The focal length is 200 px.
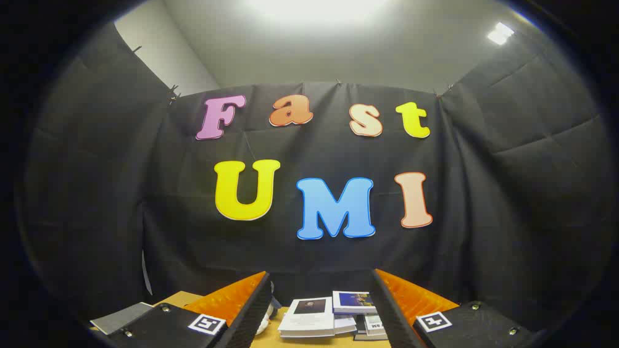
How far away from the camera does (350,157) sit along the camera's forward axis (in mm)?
955

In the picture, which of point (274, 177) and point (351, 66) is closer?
point (274, 177)

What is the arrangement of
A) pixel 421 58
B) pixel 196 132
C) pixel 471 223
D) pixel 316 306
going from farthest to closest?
pixel 421 58 → pixel 196 132 → pixel 471 223 → pixel 316 306

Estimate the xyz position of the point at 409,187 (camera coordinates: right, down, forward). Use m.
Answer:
(0.478, 0.064, 0.887)

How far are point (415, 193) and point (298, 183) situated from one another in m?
0.563

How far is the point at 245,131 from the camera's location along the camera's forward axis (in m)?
1.032

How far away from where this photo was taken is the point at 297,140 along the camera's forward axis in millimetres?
995

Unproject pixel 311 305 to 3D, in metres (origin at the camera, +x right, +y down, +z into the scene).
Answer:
(0.000, 0.520, 0.566)

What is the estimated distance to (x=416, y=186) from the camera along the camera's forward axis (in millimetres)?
887

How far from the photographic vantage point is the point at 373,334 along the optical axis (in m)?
0.371

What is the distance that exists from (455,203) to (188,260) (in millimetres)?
1364

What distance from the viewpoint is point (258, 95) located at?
1121 millimetres

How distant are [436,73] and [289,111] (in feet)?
7.113

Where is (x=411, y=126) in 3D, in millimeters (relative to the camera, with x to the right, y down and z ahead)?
(562, -321, 1003)

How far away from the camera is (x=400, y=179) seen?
0.903 metres

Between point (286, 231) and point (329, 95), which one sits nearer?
point (286, 231)

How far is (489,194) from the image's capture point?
2.135 feet

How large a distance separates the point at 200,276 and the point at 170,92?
1369 millimetres

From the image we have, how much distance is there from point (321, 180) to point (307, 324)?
0.674m

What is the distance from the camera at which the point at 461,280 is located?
0.626m

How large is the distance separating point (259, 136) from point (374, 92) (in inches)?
29.29

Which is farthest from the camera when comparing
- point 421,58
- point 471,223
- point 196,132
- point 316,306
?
point 421,58

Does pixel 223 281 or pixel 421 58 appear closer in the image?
pixel 223 281
